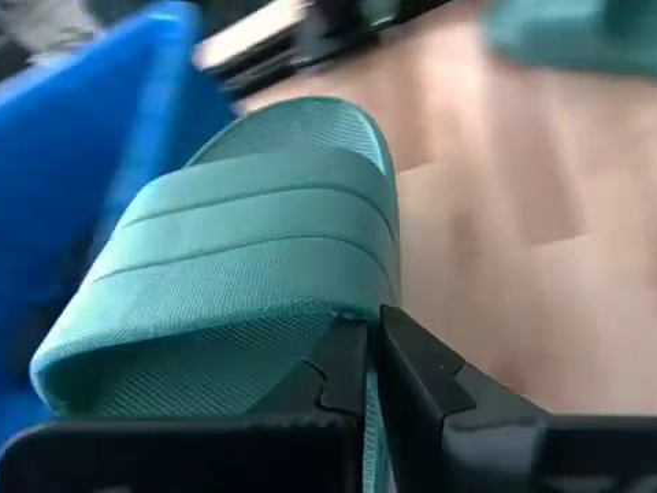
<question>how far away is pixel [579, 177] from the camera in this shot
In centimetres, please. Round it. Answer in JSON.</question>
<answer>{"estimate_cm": 32}</answer>
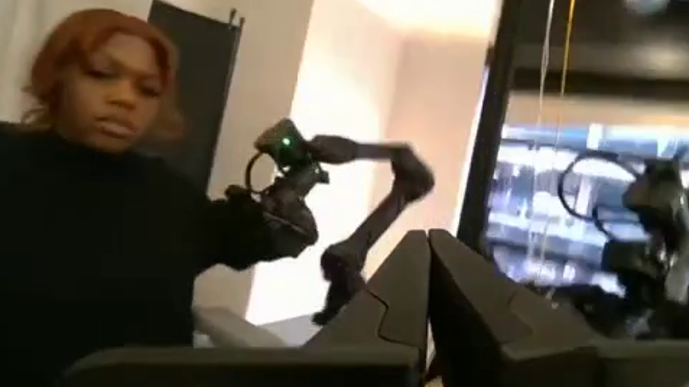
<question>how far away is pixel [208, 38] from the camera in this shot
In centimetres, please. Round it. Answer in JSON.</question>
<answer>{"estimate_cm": 188}</answer>
